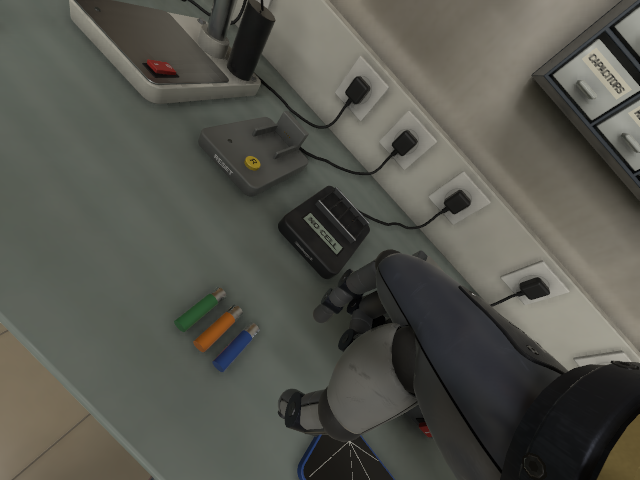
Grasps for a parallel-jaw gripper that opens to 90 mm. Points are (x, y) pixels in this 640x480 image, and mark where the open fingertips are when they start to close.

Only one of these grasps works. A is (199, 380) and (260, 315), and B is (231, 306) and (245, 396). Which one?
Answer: A

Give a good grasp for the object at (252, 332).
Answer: [[207, 387], [261, 317]]

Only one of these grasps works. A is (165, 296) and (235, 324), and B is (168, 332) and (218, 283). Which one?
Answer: B

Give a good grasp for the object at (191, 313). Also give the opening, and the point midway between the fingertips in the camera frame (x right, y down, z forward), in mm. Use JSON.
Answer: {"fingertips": [[168, 333], [227, 290]], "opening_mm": 66, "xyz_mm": [-116, 68, 252]}

